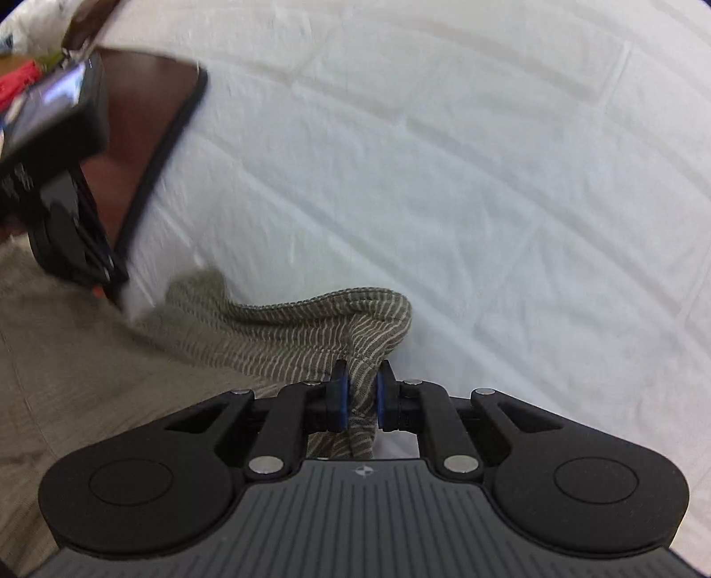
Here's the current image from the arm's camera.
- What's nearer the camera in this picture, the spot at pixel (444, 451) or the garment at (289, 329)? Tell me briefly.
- I'd say the spot at pixel (444, 451).
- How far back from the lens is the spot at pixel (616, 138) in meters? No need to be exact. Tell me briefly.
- Depth: 0.14 m.
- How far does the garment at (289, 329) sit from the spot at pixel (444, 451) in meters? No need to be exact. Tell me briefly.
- Around 0.14 m.
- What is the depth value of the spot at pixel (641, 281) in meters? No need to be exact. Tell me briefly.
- About 0.13 m from the camera.
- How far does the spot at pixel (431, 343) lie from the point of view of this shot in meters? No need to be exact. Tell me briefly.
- It's roughly 0.18 m from the lens.
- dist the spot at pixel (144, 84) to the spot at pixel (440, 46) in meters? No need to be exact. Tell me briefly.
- Somewhere around 0.41 m.
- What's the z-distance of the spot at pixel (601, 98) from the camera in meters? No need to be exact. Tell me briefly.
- The depth is 0.14 m.
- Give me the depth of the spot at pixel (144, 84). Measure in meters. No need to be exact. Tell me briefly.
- The depth is 0.32 m.
